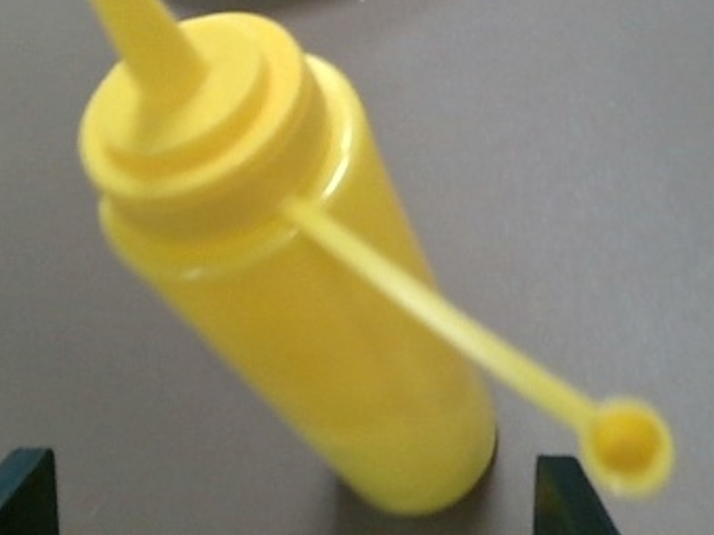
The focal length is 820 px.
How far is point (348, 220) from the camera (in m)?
0.126
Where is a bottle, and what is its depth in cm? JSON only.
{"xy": [217, 125], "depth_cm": 11.2}
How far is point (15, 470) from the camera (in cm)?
13.7
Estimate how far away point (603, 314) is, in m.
0.241
